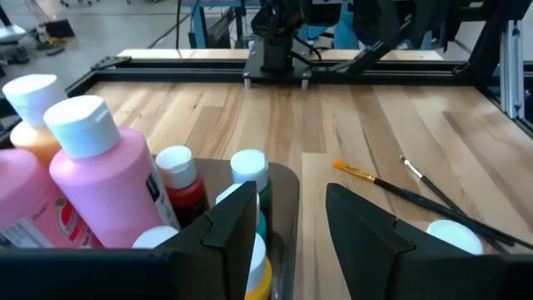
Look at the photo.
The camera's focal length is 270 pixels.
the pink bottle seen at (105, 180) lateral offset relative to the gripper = left 9.3 centimeters
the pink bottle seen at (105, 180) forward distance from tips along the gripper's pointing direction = 2.7 centimeters
